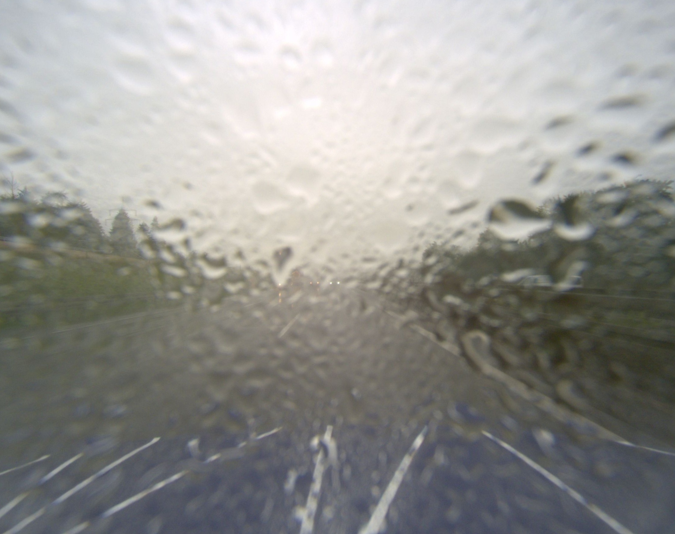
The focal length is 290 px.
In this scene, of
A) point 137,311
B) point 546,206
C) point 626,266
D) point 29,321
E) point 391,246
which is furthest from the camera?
point 546,206

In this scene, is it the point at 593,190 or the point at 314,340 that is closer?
the point at 314,340

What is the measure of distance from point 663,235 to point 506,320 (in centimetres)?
3158

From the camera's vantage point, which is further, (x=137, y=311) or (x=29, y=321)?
(x=137, y=311)

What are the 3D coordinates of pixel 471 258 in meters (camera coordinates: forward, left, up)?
(62.67, -28.57, 1.59)

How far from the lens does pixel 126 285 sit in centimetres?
2230

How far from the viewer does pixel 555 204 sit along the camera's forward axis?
40033 mm

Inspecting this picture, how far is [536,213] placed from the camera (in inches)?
1659

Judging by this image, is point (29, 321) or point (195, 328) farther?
point (29, 321)

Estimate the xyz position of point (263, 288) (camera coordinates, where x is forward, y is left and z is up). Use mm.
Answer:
(47792, 12436, -3747)

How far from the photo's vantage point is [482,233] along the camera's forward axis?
57840 millimetres

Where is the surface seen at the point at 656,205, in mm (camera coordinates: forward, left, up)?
(29526, -31208, 5881)

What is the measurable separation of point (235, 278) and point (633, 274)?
1962 inches

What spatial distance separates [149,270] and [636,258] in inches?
1918

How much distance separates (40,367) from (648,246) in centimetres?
4254

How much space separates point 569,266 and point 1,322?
47664 mm

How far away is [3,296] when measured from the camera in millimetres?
13432

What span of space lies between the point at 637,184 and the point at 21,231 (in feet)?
393

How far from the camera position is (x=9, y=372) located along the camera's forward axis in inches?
210

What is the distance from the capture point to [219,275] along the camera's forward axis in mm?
44442

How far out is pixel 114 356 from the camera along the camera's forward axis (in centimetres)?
624

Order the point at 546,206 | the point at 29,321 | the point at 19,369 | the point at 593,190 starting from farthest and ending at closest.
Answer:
1. the point at 546,206
2. the point at 593,190
3. the point at 29,321
4. the point at 19,369

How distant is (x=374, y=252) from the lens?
3088 mm
